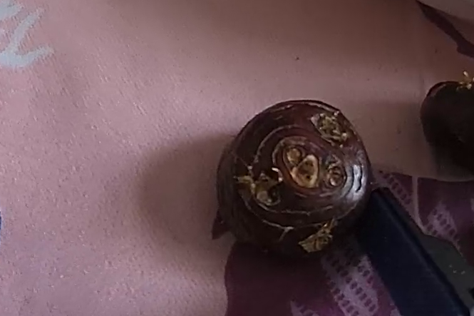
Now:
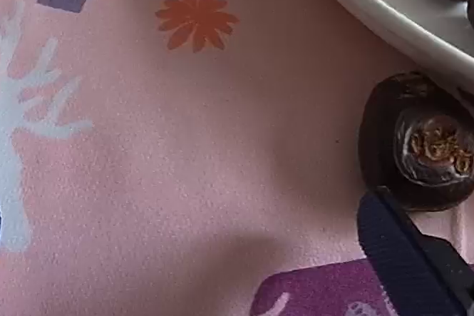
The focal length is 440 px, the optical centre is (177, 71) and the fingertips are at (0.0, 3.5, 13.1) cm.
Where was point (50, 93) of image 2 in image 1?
[11, 26]
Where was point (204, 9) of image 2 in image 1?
out of view
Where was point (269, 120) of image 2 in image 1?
[229, 41]
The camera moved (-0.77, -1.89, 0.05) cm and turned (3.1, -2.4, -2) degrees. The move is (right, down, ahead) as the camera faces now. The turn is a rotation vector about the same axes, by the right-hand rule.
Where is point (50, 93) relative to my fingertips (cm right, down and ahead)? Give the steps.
Same point in image 1: (11, 26)
Lens distortion: too large to triangulate
Depth ~ 16.0 cm
Right of the camera ~ -4.8 cm
Down from the camera ~ 0.8 cm
Offset = (right, down, depth) - fingertips = (-4.8, 0.8, 16.0) - (0.0, 3.5, 13.1) = (-4.8, -2.7, 2.9) cm
If I closed now, would that point be between the fingertips? no
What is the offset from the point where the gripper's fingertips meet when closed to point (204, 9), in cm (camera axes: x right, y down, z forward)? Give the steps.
Same point in image 1: out of view, so can't triangulate
Depth ~ 18.0 cm
Right of the camera = (x - centre x) * depth / focal length = (204 - 177) * 18.0 / 440 = 1.1 cm
Down from the camera = (y - centre y) * depth / focal length = (9 - 71) * 18.0 / 440 = -2.5 cm
Offset = (right, down, depth) - fingertips = (1.1, -2.5, 18.0) - (0.0, 3.5, 13.1) = (1.1, -6.0, 4.9) cm
If I closed now, would that point be between the fingertips? no
